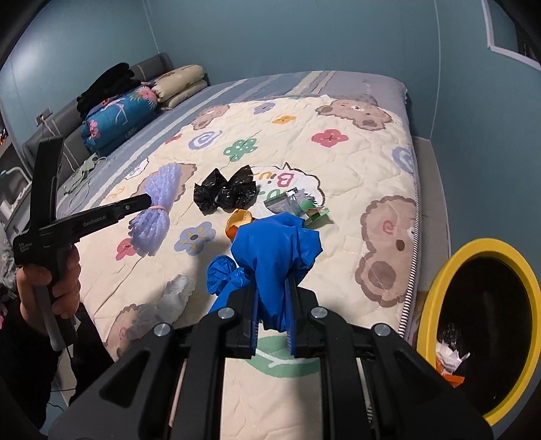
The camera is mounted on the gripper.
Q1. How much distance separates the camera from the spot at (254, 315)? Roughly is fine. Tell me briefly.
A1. Looks like 8 centimeters.

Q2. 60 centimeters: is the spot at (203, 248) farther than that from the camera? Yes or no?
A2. no

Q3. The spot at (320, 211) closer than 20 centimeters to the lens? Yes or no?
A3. no

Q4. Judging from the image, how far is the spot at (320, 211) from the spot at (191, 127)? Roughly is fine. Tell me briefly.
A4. Roughly 69 centimeters.

